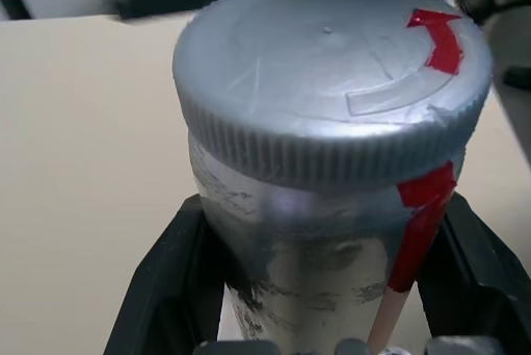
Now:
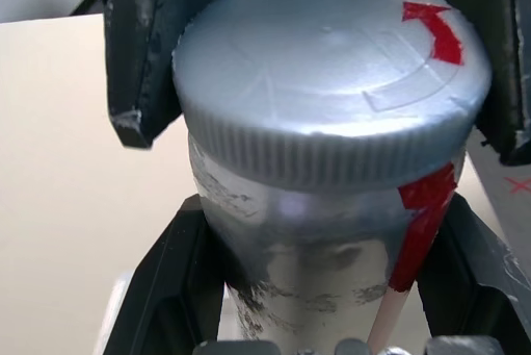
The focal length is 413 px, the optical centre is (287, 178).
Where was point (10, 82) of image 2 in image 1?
[77, 70]
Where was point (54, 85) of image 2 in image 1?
[116, 75]
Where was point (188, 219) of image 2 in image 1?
on the gripper
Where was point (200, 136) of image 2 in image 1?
on the gripper
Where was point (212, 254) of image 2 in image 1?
on the gripper
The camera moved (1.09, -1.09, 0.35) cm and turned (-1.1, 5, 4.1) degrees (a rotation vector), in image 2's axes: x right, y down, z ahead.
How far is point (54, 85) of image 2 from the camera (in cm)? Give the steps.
Same point in image 1: (116, 75)
Lens distortion: small
Without the rotation = (116, 75) rotated by (1.1, -5, -4.1) degrees = (63, 76)
Disparity in x = 63 - 54 = 9 px, too small to triangulate
Estimated depth ~ 48.9 cm
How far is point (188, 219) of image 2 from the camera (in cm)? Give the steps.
Same point in image 1: it moves with the camera, so can't triangulate
Estimated depth ~ 10.7 cm
